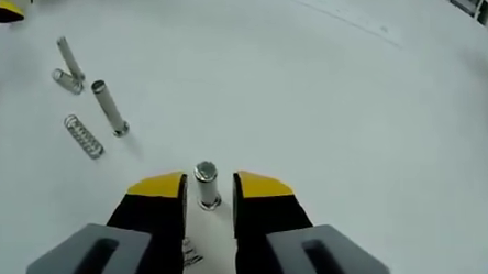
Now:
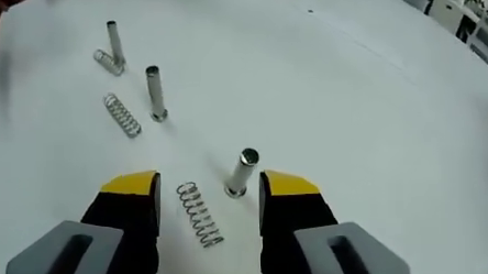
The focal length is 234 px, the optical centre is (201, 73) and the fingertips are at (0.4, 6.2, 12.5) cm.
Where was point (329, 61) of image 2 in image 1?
[301, 40]
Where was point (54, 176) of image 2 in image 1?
[31, 208]
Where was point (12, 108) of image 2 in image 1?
out of view
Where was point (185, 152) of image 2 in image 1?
[151, 167]
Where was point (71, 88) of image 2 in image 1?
[35, 114]
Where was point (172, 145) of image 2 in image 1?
[137, 162]
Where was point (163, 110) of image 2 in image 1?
[123, 124]
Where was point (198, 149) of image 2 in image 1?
[164, 162]
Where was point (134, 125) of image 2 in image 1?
[96, 146]
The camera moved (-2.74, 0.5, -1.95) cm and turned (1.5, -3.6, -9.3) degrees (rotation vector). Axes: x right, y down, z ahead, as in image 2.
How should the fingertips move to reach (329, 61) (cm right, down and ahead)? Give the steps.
Match in image 1: (301, 40)
Lens distortion: too large to triangulate
Depth ≈ 30.6 cm
Right of the camera ≈ 18.8 cm
Down from the camera ≈ -1.8 cm
Offset = (right, down, depth) - fingertips = (18.8, -1.8, 30.6) - (0.4, 6.2, 12.5) = (18.4, -8.0, 18.1) cm
Is that point where the fingertips would close? no
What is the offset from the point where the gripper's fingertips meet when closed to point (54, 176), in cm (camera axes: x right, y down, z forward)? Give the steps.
Match in image 1: (31, 208)
Lens distortion: too large to triangulate
Depth ≈ 16.3 cm
Right of the camera ≈ -13.0 cm
Down from the camera ≈ 9.2 cm
Offset = (right, down, depth) - fingertips = (-13.0, 9.2, 16.3) - (0.4, 6.2, 12.5) = (-13.4, 3.0, 3.8) cm
Is that point where the fingertips would close? no
